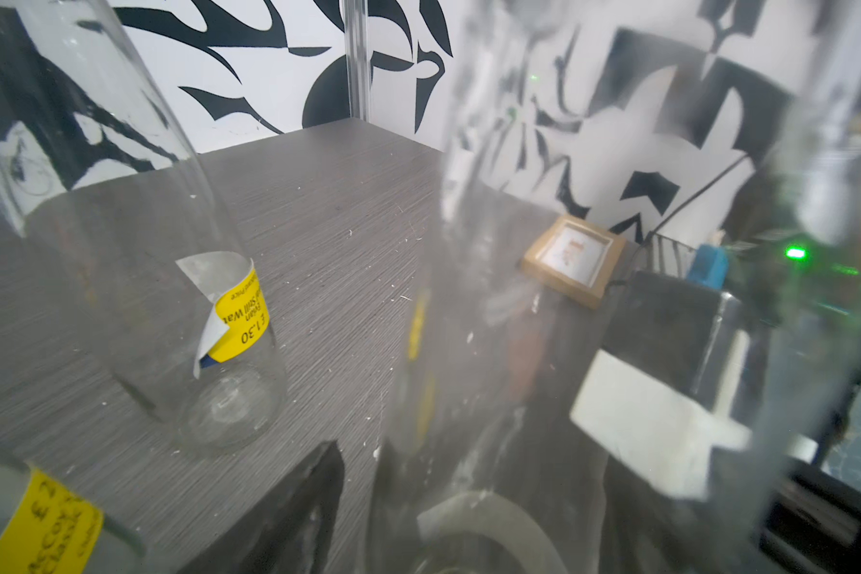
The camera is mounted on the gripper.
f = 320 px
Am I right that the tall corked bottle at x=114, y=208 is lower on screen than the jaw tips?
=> No.
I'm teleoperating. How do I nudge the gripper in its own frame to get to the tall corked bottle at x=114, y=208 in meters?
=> Left: 0.138 metres, then up: 0.054 metres, then forward: 0.060 metres.
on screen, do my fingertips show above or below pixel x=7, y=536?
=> Above.
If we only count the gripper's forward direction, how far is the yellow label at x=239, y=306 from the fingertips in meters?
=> 0.083 metres.
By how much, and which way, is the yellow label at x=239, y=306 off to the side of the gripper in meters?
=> Left: 0.123 metres.
